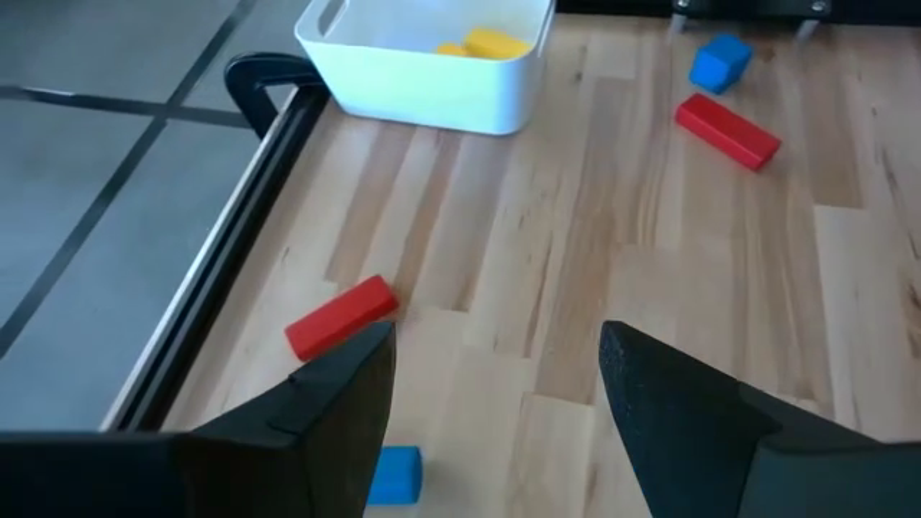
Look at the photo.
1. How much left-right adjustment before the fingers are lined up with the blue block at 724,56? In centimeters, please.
Close to 19.8 centimeters to the right.
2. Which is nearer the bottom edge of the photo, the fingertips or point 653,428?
Point 653,428 is nearer the bottom of the photo than the fingertips.
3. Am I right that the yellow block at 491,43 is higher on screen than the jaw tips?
Yes.
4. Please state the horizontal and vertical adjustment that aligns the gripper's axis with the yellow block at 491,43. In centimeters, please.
The gripper should go 1.4 centimeters to the right and 9.9 centimeters up.
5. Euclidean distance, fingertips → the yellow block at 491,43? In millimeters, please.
Distance is 384 millimeters.
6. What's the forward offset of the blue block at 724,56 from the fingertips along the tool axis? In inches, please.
About 12.2 inches along the axis.
